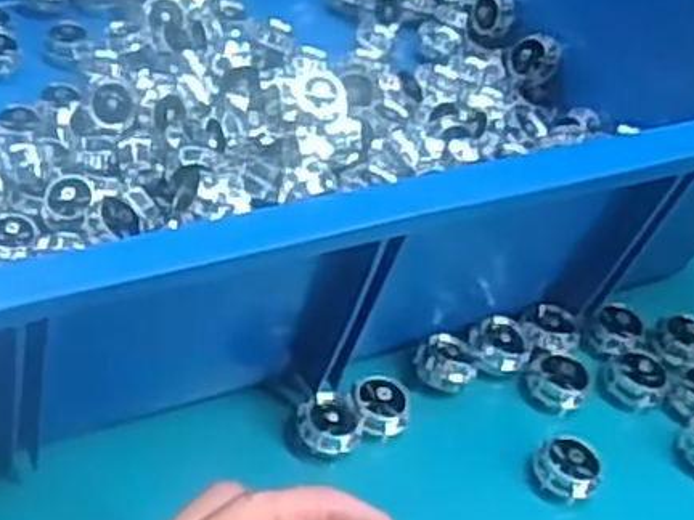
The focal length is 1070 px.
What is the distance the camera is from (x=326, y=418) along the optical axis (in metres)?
0.420

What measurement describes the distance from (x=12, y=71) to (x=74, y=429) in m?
0.219

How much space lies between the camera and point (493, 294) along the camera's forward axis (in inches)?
18.99

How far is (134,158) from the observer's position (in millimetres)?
456

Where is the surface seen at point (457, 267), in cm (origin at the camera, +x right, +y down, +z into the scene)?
(4.2, 0.4, 46.8)

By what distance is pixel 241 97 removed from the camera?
518mm

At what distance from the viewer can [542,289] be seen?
49.1 centimetres

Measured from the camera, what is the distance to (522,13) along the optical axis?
630 mm

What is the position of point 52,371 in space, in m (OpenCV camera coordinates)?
(-0.093, 0.035, 0.327)

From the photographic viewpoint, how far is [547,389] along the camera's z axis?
1.539ft

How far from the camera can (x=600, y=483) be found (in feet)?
1.490

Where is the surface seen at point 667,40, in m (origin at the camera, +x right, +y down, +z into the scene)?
(0.144, -0.102, 0.557)

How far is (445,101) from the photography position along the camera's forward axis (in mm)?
560
